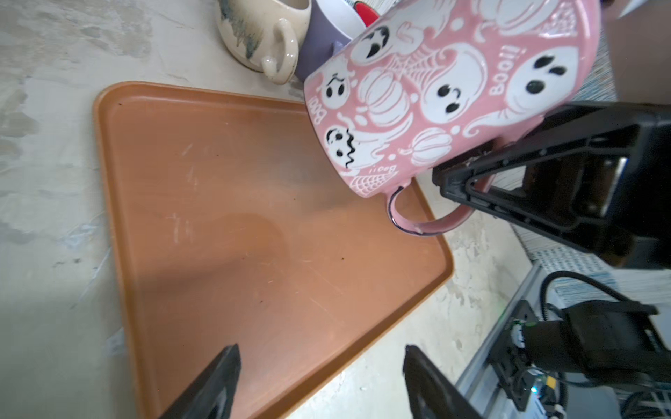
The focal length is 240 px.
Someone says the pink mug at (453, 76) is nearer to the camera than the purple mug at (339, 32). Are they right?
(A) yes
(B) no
A
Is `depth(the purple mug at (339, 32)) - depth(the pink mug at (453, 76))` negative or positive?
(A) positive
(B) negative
A
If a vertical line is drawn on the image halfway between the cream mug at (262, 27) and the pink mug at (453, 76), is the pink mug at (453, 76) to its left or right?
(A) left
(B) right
B
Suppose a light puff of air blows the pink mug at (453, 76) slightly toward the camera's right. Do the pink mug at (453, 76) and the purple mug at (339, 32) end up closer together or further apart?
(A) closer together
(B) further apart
B
